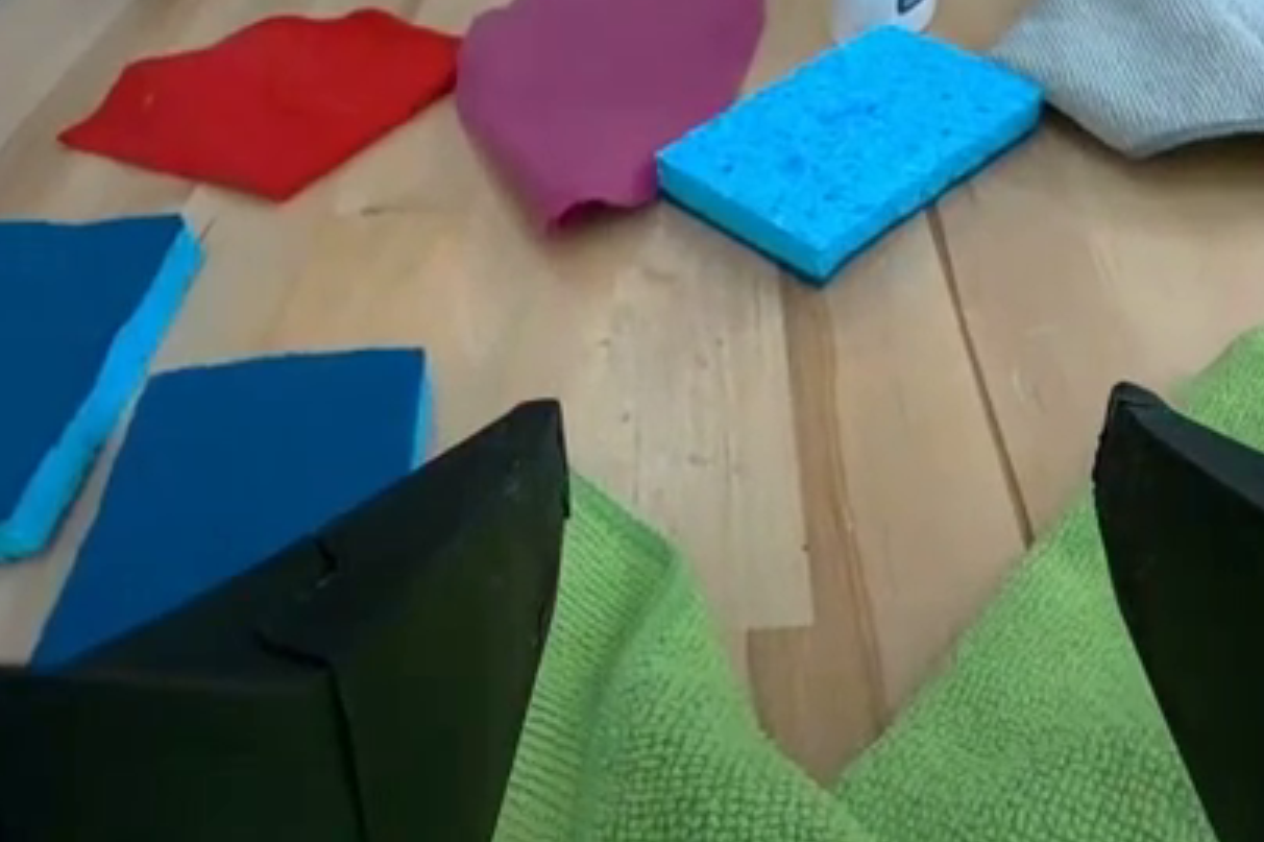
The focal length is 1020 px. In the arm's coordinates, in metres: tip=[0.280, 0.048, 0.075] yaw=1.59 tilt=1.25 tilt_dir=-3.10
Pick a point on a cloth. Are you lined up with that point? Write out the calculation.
Cloth: at (962, 765)
Where the gripper would land, going straight down: (861, 780)
Error right in the picture ≈ 0.016 m
Error up in the picture ≈ 0.003 m
Picture right, in the arm's axes = (cos(yaw), sin(yaw)) = (cos(1.59), sin(1.59)) = (-0.019, 1.000)
Picture up, in the arm's axes = (-sin(yaw), cos(yaw)) = (-1.000, -0.019)
Move = error right × picture right + error up × picture up = 0.016 × (-0.019, 1.000) + 0.003 × (-1.000, -0.019) = (-0.003, 0.016) m
Goal = tip + move = (0.280, 0.048) + (-0.003, 0.016) = (0.277, 0.064) m
Distance to move = √((-0.003)² + 0.016²) = 0.016 m
Lined up (within 0.02 m)? 0.016 < 0.02, so yes
